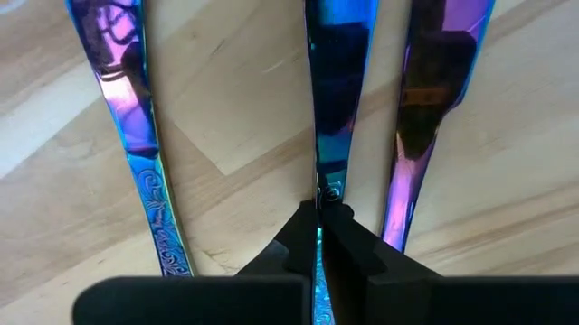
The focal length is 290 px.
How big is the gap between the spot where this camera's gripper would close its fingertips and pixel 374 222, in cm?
2.3

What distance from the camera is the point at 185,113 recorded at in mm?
89

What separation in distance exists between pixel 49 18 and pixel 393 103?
9.6 centimetres

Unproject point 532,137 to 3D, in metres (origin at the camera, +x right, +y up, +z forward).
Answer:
(0.079, 0.009, 0.095)

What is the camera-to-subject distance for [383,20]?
0.075 meters

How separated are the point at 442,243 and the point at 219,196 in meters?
0.094

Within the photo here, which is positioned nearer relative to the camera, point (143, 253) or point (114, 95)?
point (114, 95)

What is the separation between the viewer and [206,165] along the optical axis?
100 millimetres

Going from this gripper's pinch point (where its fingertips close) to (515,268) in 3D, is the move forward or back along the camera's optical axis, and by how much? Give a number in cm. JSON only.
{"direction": "forward", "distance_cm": 2.3}

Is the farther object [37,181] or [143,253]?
[143,253]

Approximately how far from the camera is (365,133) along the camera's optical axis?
0.093 metres

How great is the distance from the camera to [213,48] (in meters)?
0.079

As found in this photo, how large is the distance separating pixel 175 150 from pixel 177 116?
0.042 ft

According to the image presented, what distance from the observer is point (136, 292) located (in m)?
0.035

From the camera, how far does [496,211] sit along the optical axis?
113mm

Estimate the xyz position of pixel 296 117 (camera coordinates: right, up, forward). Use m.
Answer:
(0.001, 0.015, 0.090)

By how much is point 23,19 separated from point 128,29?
0.088 feet

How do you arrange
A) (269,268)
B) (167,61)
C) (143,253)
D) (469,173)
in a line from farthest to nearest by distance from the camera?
(143,253)
(469,173)
(167,61)
(269,268)

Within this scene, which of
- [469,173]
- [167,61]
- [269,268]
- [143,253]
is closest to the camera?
[269,268]

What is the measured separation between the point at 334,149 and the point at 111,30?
7.0 cm

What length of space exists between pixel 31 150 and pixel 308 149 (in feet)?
0.302

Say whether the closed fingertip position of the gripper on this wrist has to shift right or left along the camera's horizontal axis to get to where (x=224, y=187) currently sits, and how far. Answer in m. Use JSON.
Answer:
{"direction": "left", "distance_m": 0.034}

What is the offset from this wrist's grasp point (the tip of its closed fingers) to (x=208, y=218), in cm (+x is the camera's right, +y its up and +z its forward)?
(-4.3, -0.2, 0.5)

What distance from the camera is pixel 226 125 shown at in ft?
0.301

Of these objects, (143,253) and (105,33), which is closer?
(105,33)

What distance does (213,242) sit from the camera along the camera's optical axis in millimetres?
122

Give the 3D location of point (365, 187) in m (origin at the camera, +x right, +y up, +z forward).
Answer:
(0.027, -0.008, 0.106)
